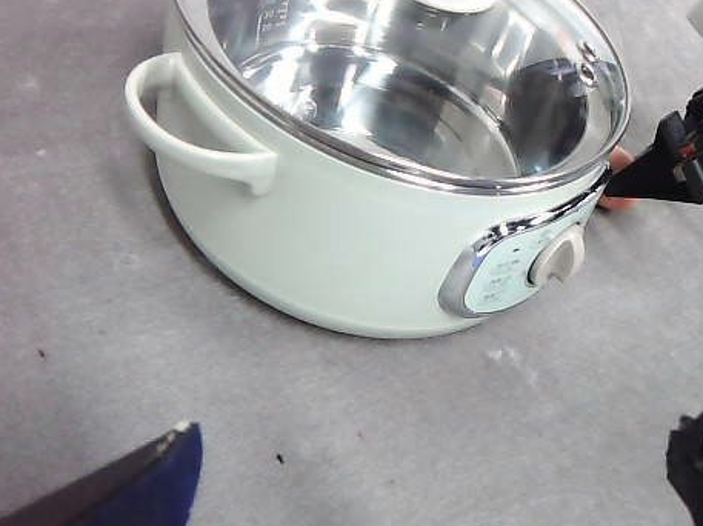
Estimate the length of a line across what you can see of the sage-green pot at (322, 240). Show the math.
Physical size ≈ 22.6 cm
Opposite edges: (140, 136), (623, 136)
Size in the image = 623 - 140 = 483 px
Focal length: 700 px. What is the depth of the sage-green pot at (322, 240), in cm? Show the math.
Depth = focal length * physical size / size in the image = 700 * 22.6 / 483 = 32.8 cm
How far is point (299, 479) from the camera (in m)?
0.340
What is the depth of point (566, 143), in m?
0.376
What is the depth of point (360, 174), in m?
0.285
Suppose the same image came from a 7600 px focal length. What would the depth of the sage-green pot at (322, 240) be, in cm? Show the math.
Depth = focal length * physical size / size in the image = 7600 * 22.6 / 483 = 355.6 cm
